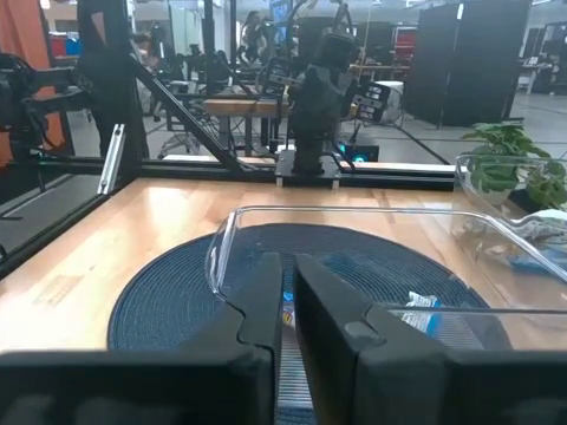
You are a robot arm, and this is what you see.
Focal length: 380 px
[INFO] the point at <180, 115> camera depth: 29 in
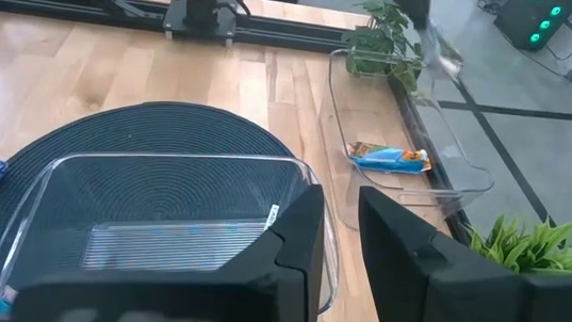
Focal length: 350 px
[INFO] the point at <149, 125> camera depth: 19 in
